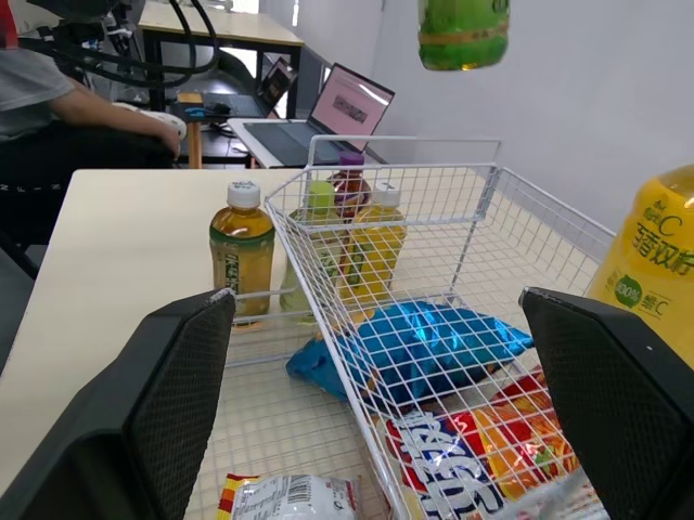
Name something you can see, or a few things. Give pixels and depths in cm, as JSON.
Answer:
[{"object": "seated person", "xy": [64, 119], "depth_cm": 100.9}, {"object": "laptop", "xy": [324, 113], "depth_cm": 128.7}]

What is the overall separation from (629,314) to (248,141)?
1.198 m

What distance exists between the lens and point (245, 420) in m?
0.345

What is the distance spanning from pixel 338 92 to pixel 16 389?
1121mm

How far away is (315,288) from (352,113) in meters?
1.051

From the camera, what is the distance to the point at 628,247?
0.191 m

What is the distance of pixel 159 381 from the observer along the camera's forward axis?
0.205 feet

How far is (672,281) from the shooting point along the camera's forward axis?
17.9cm

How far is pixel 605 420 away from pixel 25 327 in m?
0.475

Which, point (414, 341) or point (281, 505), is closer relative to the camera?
point (281, 505)

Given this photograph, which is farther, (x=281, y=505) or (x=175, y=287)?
(x=175, y=287)

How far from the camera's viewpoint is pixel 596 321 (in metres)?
0.075

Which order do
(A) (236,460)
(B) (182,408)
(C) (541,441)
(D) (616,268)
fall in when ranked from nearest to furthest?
(B) (182,408)
(D) (616,268)
(C) (541,441)
(A) (236,460)

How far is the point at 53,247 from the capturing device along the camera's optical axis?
0.499m

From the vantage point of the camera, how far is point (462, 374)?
32.0 cm

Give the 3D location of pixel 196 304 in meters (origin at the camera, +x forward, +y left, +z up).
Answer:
(0.081, 0.029, -0.009)

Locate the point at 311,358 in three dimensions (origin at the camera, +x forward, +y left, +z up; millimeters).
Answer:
(337, 30, -77)

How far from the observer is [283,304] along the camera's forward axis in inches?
17.29
